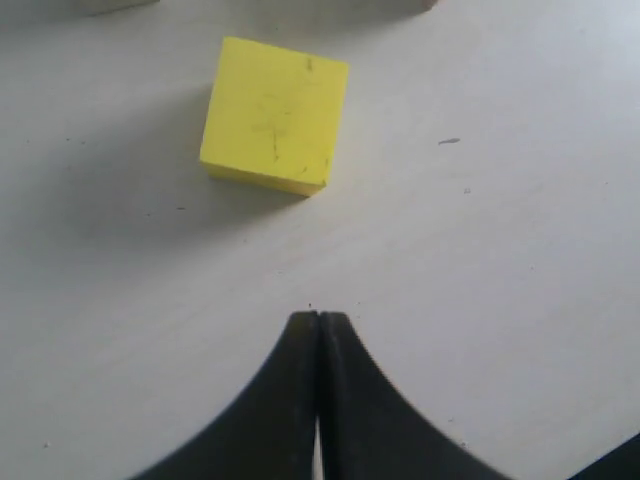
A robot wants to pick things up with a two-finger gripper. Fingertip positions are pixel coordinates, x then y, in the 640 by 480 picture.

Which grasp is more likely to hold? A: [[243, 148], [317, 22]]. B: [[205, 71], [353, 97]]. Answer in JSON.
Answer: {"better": "B", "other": "finger_hits_object"}

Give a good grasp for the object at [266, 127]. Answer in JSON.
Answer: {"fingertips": [[194, 109], [350, 142]]}

